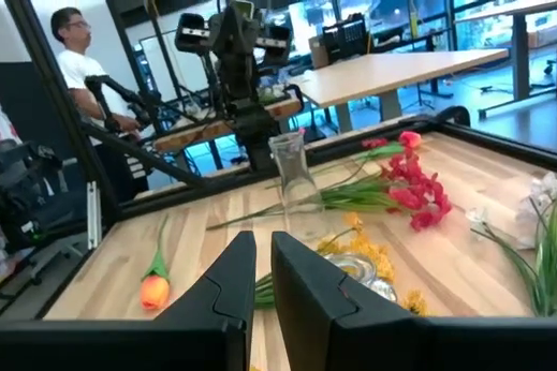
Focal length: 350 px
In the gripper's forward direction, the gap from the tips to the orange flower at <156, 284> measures 27.5 cm.
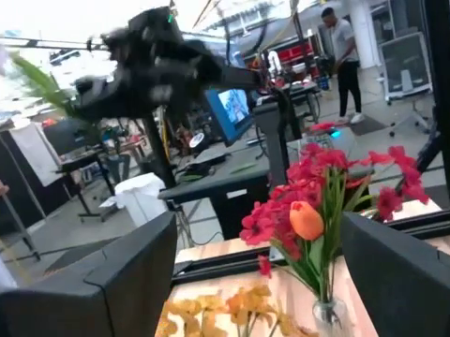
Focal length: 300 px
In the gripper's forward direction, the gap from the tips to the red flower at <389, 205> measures 19.5 cm.
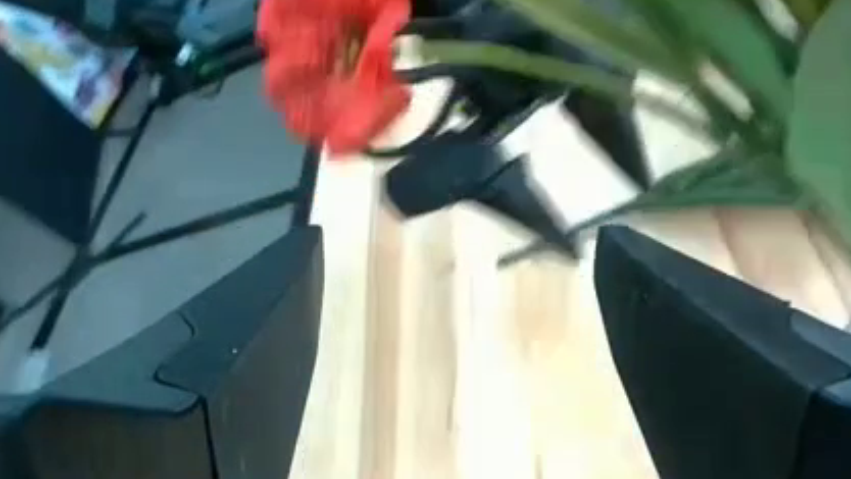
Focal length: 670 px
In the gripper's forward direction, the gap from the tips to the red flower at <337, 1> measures 19.3 cm.
